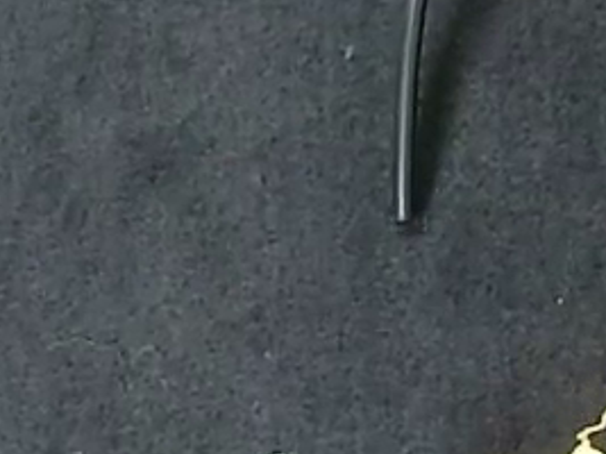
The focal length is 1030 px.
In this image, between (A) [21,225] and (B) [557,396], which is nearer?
(B) [557,396]

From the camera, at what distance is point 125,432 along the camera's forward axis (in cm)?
17.1

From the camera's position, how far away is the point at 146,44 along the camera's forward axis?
0.635 ft

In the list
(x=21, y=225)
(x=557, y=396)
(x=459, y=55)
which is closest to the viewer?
(x=557, y=396)

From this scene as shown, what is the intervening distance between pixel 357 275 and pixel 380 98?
0.030 metres

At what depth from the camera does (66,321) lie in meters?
0.182

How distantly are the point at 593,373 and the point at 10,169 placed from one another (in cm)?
11.2

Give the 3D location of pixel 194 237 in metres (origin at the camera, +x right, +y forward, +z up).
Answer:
(-0.019, 0.178, -0.002)

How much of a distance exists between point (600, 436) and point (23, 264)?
0.345 ft

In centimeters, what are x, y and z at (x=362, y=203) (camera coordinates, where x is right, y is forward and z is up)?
(1.0, 16.9, 0.4)

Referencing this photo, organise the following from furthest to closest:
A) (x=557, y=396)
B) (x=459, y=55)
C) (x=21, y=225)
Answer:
1. (x=21, y=225)
2. (x=459, y=55)
3. (x=557, y=396)

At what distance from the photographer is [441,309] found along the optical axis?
159 millimetres

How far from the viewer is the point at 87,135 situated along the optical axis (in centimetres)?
19.2

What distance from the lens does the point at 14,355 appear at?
0.183 metres

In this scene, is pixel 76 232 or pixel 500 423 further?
pixel 76 232

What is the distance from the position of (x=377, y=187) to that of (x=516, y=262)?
0.027 meters

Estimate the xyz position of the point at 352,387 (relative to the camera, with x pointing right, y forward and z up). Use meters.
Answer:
(0.008, 0.160, -0.025)

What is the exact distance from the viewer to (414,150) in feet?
0.553

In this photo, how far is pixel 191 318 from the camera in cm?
17.3

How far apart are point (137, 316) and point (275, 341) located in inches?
1.03

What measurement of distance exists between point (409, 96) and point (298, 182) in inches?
0.91

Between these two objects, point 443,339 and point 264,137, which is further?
point 264,137

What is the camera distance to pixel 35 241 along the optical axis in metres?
0.189
